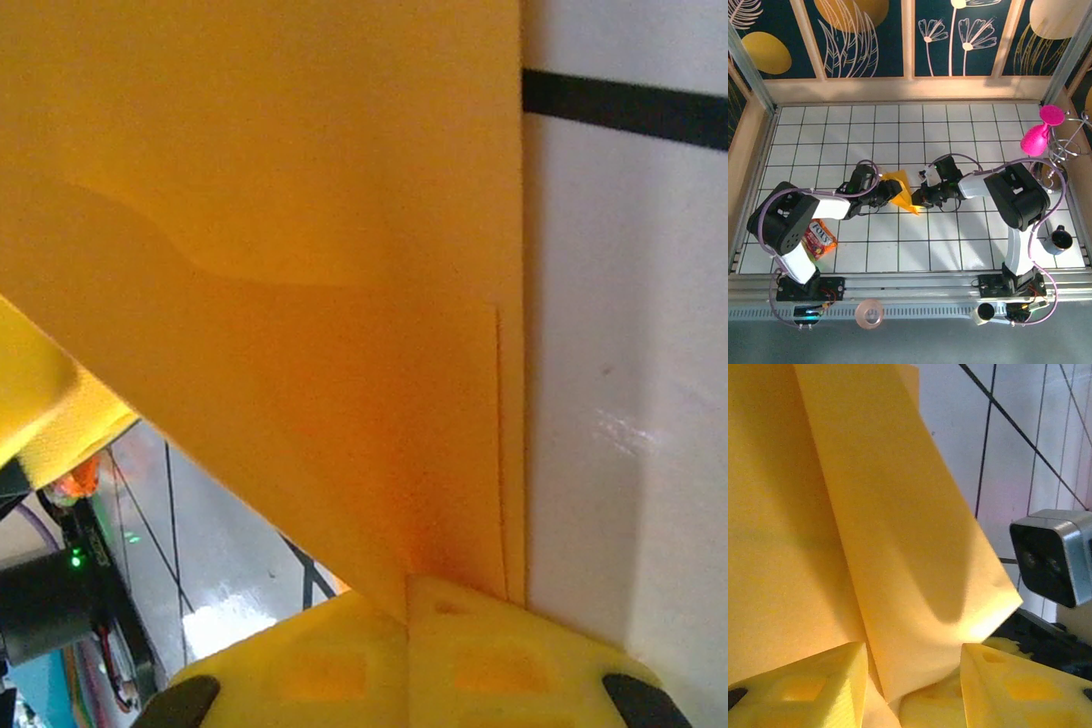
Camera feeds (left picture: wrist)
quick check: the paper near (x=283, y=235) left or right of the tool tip In this image, the paper near (x=283, y=235) sits on the gripper's left.
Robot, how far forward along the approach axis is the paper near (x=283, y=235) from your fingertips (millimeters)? The along-axis distance from the fingertips to the paper near (x=283, y=235) works out to 9 millimeters.
